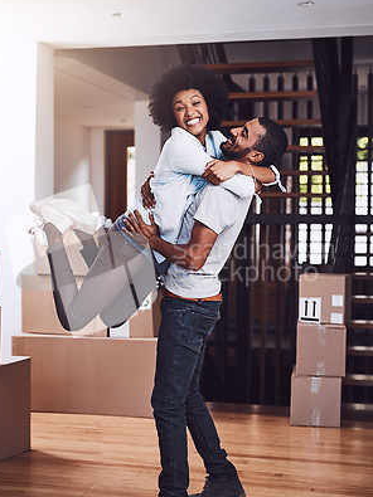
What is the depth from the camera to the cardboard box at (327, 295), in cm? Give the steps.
Edge pixels: (298, 298), (350, 298)
Physical size across the view ~ 28.5 cm
Size in pixels = 350 - 298 = 52 px
Focal length ~ 760 px
Distance = focal length * physical size / size in pixels = 760 * 28.5 / 52 = 416.5 cm
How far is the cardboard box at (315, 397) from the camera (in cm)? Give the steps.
Edge pixels: (295, 367), (295, 426)
Physical size across the view ~ 31.9 cm
Size in pixels = 426 - 367 = 59 px
Distance = focal length * physical size / size in pixels = 760 * 31.9 / 59 = 410.9 cm
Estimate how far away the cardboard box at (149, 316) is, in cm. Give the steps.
Edge pixels: (158, 289), (154, 337)
Physical size across the view ~ 27.1 cm
Size in pixels = sqrt((158 - 154)**2 + (337 - 289)**2) = 48 px
Distance = focal length * physical size / size in pixels = 760 * 27.1 / 48 = 429.1 cm
